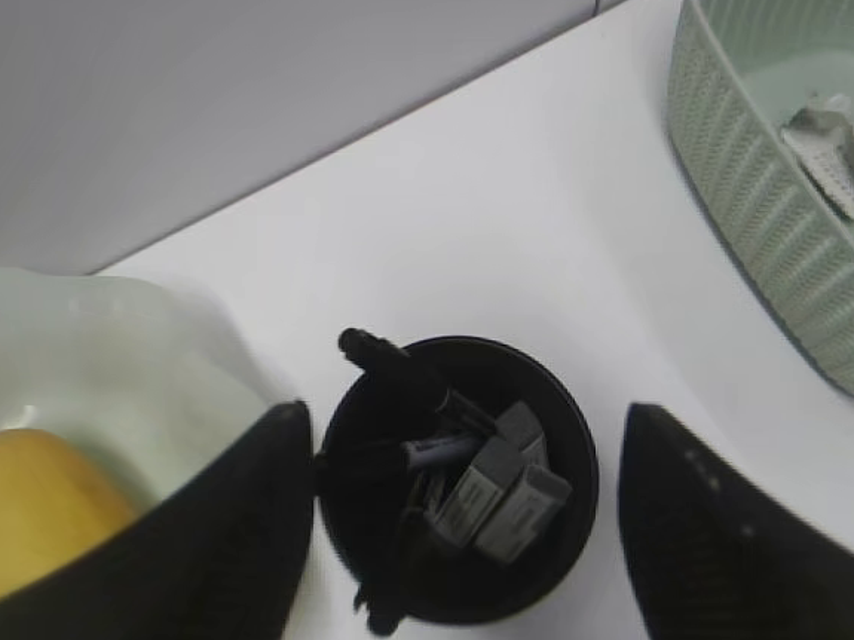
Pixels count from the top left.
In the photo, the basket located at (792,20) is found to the right of the gripper.
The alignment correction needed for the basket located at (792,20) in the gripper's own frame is 17.0cm to the right and 5.5cm up.
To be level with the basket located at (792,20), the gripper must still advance 29.4cm.
